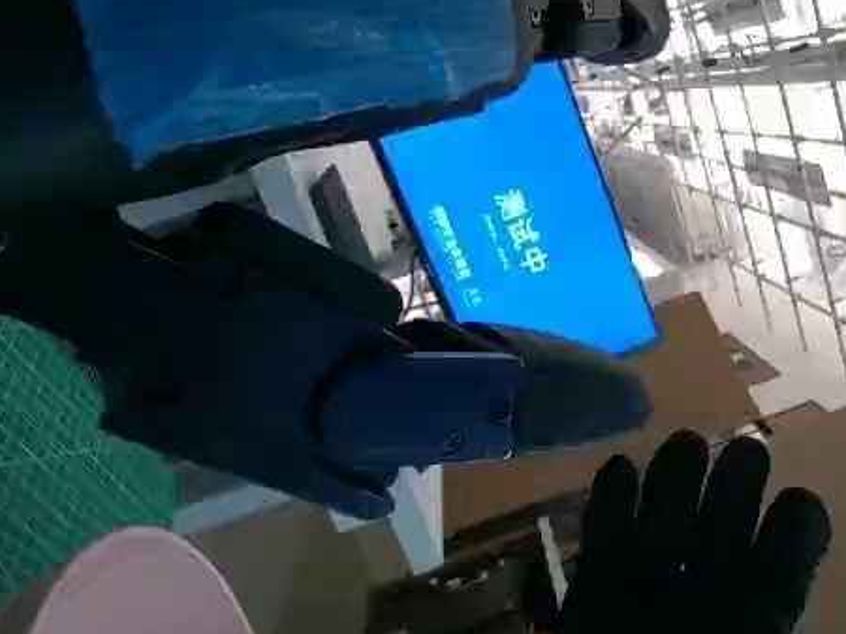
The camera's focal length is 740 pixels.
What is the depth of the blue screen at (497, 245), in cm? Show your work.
True span ≈ 32.5 cm
Opposite edges: (432, 275), (607, 197)
Span in the image = √((607 - 432)² + (275 - 197)²) = 192 px
Distance from the camera = focal length · true span / span in the image = 740 · 32.5 / 192 = 125.3 cm
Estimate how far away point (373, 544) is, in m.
2.917
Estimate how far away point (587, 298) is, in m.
1.276
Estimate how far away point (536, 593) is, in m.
2.485
